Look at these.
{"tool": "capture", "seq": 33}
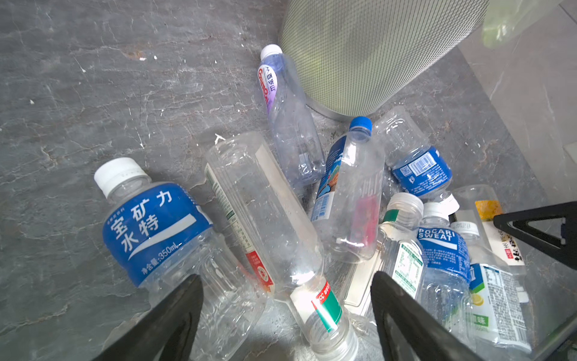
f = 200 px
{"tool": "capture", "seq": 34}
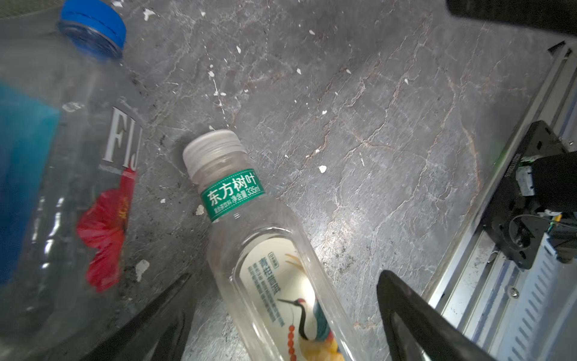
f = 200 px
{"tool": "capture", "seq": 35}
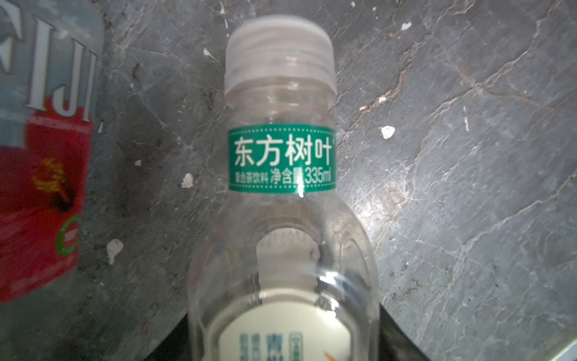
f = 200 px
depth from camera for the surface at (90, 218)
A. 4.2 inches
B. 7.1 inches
A.
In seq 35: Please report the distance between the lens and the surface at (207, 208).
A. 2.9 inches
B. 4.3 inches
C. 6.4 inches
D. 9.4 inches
B.
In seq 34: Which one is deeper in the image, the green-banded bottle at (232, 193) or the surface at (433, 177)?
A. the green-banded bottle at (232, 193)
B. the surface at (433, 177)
B.
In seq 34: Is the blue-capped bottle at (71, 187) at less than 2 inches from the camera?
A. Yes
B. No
B.
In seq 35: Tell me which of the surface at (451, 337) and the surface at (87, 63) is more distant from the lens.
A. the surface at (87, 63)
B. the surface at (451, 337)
B.
